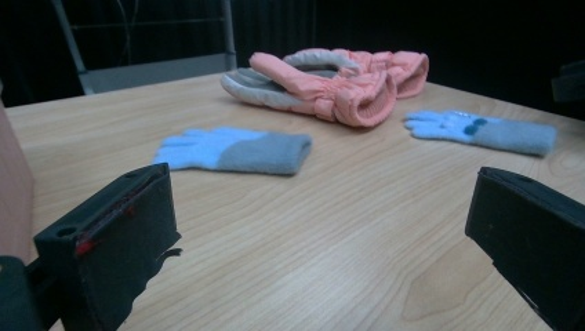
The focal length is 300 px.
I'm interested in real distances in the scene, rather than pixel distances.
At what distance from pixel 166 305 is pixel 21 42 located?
5.579ft

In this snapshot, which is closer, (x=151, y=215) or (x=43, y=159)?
(x=151, y=215)

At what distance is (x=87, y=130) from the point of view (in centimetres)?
32.1

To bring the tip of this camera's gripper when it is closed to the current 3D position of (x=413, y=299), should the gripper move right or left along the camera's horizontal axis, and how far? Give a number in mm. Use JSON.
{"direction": "right", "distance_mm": 50}

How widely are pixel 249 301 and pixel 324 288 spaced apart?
0.04 meters

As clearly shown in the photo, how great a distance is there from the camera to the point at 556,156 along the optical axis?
272 mm

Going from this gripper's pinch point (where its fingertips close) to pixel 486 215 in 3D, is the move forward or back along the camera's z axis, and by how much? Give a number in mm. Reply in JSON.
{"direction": "back", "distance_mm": 33}

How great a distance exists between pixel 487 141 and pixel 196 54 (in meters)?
1.63

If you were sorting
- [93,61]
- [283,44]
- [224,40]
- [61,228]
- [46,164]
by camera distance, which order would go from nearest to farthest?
[61,228] < [46,164] < [93,61] < [224,40] < [283,44]

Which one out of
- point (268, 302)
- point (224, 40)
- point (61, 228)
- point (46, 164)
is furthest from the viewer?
point (224, 40)

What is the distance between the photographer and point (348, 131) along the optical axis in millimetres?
316

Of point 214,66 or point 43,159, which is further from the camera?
point 214,66

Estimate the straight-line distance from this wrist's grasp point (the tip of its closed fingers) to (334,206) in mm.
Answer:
100

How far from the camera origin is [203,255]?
6.74 inches

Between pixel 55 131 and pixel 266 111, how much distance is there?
229 mm

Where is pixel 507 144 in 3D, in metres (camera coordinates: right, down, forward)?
(0.199, -0.020, 0.276)

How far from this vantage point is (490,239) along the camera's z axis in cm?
8.0

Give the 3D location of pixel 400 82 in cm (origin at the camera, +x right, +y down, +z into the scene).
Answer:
(14.0, -10.8, 38.6)

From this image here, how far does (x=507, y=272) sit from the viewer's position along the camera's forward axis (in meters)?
0.07

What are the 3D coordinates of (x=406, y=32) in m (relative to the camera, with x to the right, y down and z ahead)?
(0.329, -0.387, 0.862)

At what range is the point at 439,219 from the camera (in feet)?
0.65

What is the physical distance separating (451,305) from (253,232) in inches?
4.47

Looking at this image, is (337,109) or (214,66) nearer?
(337,109)

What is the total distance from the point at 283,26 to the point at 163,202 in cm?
187.8

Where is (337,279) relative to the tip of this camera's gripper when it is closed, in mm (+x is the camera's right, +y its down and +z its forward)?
(14, 52, 44)

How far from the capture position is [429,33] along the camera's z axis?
0.75 m

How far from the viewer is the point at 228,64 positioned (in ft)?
5.25
